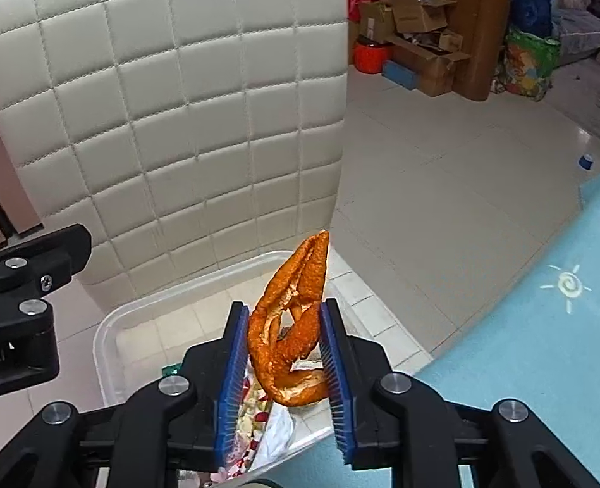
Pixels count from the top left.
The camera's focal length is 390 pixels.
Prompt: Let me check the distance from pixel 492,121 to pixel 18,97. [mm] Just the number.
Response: 2101

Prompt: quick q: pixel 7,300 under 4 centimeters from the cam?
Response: no

